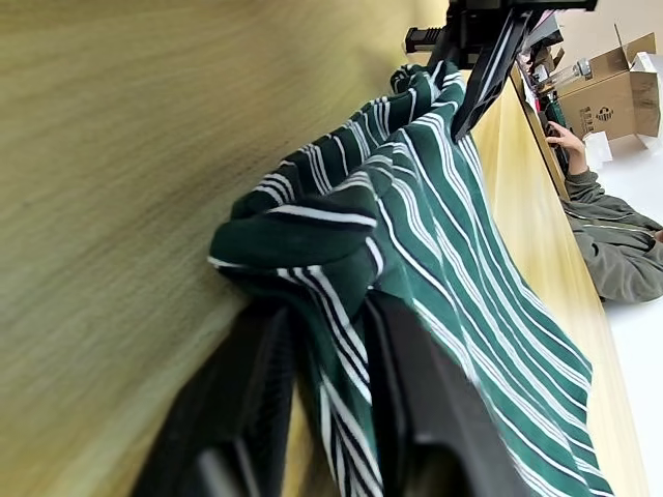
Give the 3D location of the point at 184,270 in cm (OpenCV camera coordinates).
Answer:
(-3.7, 0.1, 8.0)

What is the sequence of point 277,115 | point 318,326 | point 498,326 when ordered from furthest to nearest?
point 498,326, point 277,115, point 318,326

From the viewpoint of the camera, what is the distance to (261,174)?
108 millimetres

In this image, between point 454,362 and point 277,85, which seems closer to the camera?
point 454,362

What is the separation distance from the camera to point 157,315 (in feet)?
0.240

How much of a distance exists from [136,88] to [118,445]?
8.6 cm

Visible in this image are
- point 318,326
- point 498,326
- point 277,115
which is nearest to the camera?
point 318,326

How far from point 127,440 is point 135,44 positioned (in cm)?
10.0

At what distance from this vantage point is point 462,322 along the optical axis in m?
0.172

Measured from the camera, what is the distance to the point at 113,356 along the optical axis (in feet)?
0.215

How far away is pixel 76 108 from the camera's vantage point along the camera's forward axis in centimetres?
7.2

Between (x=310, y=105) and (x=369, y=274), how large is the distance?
0.091 metres

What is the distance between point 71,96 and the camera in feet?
0.235

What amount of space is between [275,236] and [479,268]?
166 mm

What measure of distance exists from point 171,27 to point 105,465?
4.65 inches

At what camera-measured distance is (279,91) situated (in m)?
0.127

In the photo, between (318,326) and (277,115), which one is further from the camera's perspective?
(277,115)

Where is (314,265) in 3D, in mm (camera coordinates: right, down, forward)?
(-4, -1, 82)

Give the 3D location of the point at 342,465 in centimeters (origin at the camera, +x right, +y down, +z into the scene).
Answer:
(0.3, 5.9, 9.5)

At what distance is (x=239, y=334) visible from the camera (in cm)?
7.7

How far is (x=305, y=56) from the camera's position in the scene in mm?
147

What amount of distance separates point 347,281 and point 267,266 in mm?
22

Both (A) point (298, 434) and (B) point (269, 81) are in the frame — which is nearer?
(A) point (298, 434)
